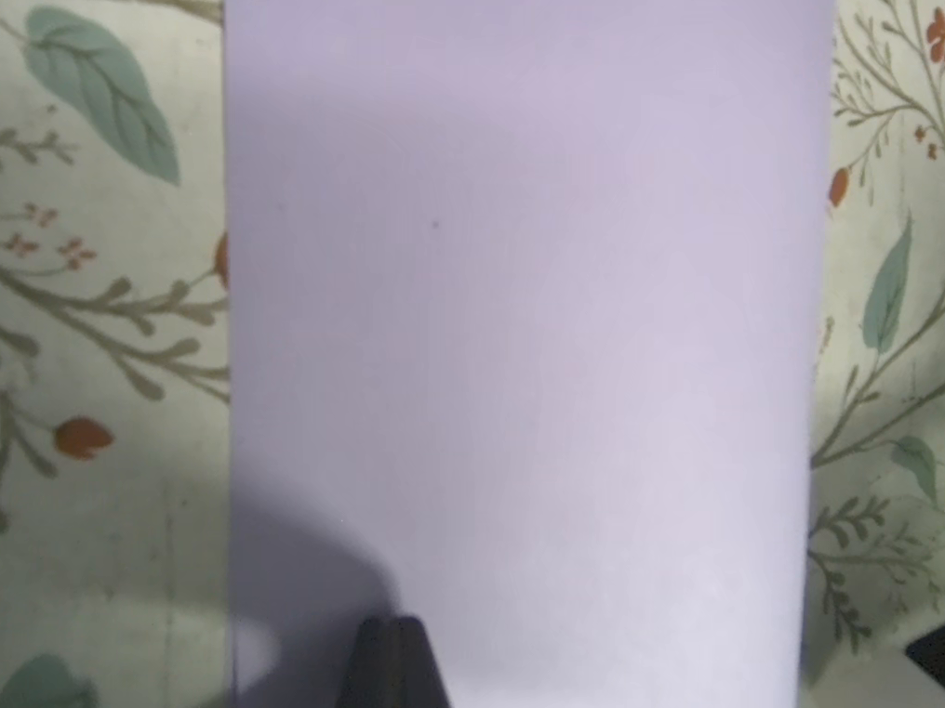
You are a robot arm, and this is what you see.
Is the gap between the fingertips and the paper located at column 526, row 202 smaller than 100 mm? Yes
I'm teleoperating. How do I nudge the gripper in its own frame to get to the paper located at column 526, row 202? Right by 22 mm, up by 56 mm and forward by 32 mm
